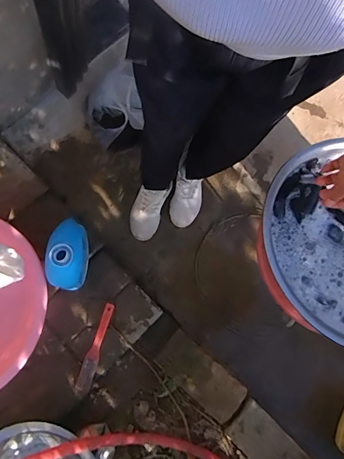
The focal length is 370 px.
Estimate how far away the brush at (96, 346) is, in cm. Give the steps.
Edges: (112, 304), (78, 396)
Physical size across the view ≈ 26.9 cm
Size in pixels = √((112 - 78)² + (396 - 304)²) = 98 px
Depth = focal length × physical size / size in pixels = 370 × 26.9 / 98 = 101.6 cm
